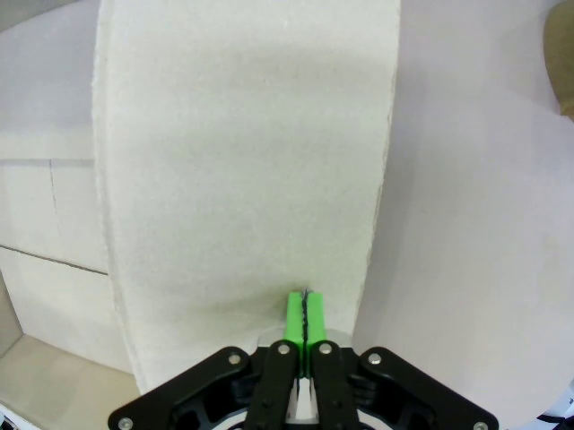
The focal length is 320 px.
Give me the depth of the spot at (291, 253). Roughly is fine.
0.13 metres
Give me the depth of the spot at (62, 107). Roughly is fine.
0.19 metres
Give me the depth of the spot at (271, 21). Roughly is fine.
0.09 metres
Give me the depth of the spot at (436, 15). Roughly is fine.
0.16 metres
